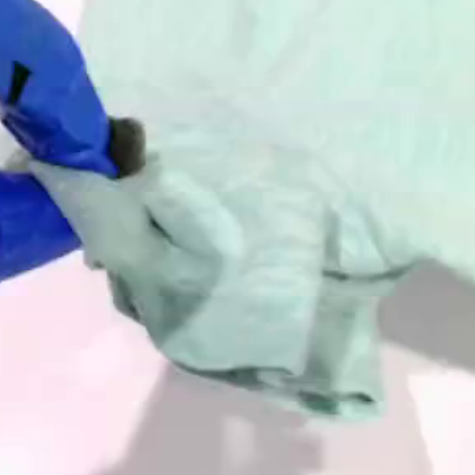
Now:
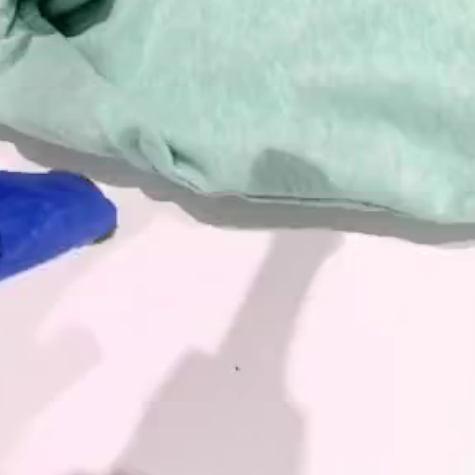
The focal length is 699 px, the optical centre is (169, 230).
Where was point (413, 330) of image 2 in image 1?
out of view
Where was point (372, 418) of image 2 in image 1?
out of view
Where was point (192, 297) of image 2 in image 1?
out of view
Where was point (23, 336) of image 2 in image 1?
out of view
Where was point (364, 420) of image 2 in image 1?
out of view
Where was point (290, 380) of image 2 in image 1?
out of view
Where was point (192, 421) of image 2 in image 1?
out of view
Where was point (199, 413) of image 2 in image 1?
out of view
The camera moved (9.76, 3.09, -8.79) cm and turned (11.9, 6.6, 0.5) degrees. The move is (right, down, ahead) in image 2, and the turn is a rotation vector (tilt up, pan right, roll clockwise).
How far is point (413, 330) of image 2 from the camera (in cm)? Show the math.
Match in image 1: out of view, so can't triangulate
Depth ≈ 13.5 cm
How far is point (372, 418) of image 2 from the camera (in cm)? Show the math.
Match in image 1: out of view, so can't triangulate
Depth ≈ 13.5 cm
